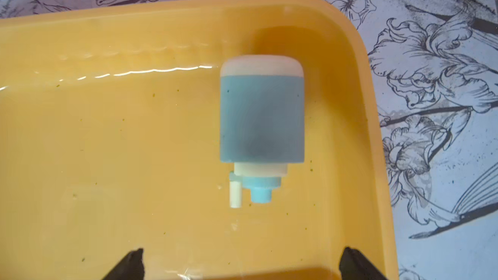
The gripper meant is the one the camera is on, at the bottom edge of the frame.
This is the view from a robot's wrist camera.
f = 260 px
**Question:** Estimate the distance from the fingertips to the yellow tray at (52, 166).
a) 40.1cm
b) 23.0cm
**Answer:** b)

